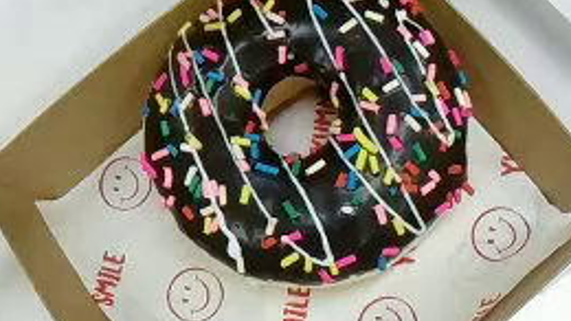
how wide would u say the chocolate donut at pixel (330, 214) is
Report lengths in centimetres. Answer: ~9.0 centimeters
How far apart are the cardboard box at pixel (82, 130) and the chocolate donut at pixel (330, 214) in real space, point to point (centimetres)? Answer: ~8.5 centimeters
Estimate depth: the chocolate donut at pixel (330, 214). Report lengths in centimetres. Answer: ~21.0 centimeters
